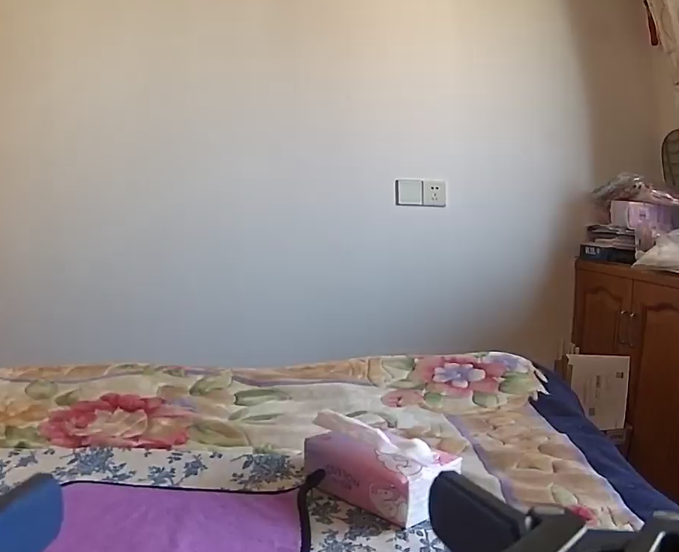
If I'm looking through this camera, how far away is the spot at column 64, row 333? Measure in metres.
roughly 1.795 metres
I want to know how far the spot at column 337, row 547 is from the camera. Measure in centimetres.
roughly 45.8 centimetres
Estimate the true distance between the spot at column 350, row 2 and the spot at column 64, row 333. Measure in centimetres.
roughly 154.7 centimetres
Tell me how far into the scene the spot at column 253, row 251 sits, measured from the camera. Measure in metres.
roughly 1.824 metres
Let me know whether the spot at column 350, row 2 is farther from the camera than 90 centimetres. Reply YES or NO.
YES
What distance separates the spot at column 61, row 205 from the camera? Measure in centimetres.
roughly 176.0 centimetres
